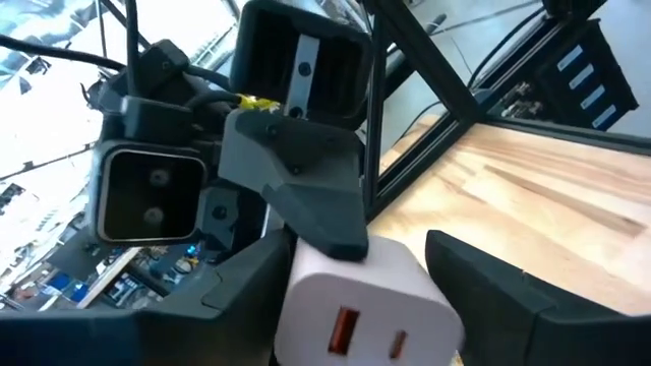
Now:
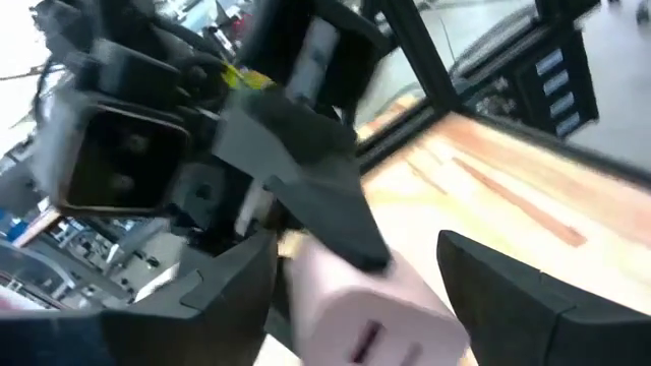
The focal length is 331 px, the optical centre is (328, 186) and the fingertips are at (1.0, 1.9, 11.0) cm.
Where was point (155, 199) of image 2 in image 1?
[187, 229]
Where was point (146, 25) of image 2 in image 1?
[179, 74]
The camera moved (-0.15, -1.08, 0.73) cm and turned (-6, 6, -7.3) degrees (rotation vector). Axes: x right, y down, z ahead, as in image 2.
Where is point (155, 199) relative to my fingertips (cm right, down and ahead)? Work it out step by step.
Match in image 1: (187, 229)
Lens distortion: small
With the camera's turn undone = (187, 229) rotated by (6, -6, 7.3) degrees = (143, 174)
Shift in y = 174 - 199 = -25 px
Pixels from centre = 174 - 186 = -12 px
Depth = (focal length * move down - pixels from centre * move ahead) / shift = (331 * (-1.08) - (-12) * 0.73) / (-25) = (-357.48 - (-8.76)) / (-25) = -348.72 / (-25) = 13.9 cm
Right of the camera = (x - centre x) * depth / focal length = (155 - 328) * 13.9 / 331 = -7.3 cm
Down from the camera = (y - centre y) * depth / focal length = (199 - 186) * 13.9 / 331 = 0.5 cm
From the fingertips = (right, down, depth) - fingertips = (-7.3, 0.5, 13.9) - (1.0, 1.9, 11.0) = (-8.3, -1.4, 2.9) cm
Between the fingers? no
